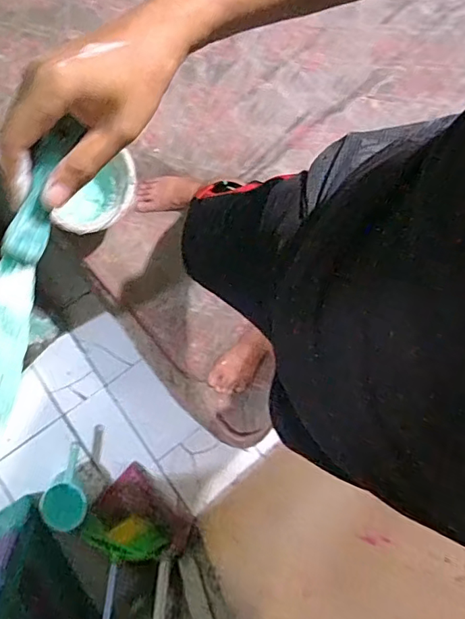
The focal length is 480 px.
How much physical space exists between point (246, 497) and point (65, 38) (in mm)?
1496

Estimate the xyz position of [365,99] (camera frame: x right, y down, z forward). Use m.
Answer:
(0.345, -0.581, 1.338)

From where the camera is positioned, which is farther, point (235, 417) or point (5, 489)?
point (5, 489)

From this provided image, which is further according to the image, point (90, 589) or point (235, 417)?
point (90, 589)

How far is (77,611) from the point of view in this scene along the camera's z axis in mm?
1550

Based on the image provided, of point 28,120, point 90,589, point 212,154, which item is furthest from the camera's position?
point 90,589

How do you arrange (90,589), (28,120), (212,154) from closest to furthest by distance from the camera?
(28,120) → (212,154) → (90,589)

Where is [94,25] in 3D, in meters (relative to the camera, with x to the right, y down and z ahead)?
(-0.380, -0.807, 1.184)

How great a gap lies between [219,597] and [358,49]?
5.091 ft

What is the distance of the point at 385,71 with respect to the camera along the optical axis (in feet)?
4.46

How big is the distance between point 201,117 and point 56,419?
1165 mm

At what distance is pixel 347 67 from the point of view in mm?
1335

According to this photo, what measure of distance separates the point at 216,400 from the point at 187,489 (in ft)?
2.19

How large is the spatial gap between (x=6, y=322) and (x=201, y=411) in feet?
3.44

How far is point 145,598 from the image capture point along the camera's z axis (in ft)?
5.75

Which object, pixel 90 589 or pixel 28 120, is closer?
pixel 28 120

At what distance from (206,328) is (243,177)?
0.41m

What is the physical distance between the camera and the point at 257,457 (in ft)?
6.26

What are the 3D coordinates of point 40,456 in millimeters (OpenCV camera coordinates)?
(-689, 498, 1740)

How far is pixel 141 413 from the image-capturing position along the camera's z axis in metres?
1.80

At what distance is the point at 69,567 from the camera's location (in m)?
1.62

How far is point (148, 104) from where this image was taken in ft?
0.87

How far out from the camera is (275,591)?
1381mm
